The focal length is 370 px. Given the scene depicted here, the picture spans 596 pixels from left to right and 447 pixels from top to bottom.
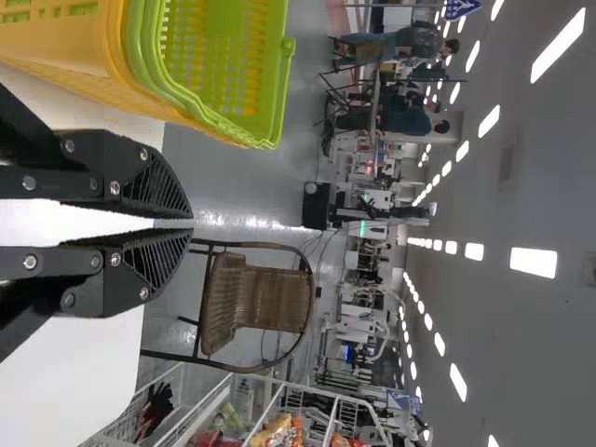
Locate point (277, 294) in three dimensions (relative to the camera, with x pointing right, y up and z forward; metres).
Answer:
(-0.122, -0.372, 1.860)

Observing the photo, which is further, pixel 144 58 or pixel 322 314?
pixel 322 314

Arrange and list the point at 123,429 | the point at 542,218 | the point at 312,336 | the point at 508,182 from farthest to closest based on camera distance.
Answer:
the point at 312,336 > the point at 508,182 > the point at 542,218 > the point at 123,429

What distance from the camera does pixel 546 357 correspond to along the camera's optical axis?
3505 mm

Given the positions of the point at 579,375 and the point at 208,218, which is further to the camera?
the point at 579,375

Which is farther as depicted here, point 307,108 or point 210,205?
point 307,108

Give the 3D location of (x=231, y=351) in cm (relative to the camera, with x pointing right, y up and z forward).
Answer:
(-56.4, -104.2, 292.3)

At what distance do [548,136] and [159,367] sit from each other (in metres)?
4.390

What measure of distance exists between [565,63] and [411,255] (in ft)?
17.723

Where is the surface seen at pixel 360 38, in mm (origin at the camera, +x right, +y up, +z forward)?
(811, 2533, 5043)

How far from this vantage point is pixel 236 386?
9.884ft

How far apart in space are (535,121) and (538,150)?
0.440 m

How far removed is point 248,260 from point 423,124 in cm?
382.7

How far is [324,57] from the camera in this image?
4.836 meters

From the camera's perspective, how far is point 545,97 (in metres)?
4.229

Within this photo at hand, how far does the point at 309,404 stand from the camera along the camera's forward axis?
4.004m

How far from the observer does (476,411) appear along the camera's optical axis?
17.209ft

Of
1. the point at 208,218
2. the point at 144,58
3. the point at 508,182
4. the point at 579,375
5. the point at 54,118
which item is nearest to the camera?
the point at 144,58

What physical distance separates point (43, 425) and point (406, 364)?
914.2 cm

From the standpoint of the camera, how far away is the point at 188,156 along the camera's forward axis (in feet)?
6.453

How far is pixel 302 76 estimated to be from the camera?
3.944 m

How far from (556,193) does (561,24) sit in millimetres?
1983

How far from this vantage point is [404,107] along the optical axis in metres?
5.654
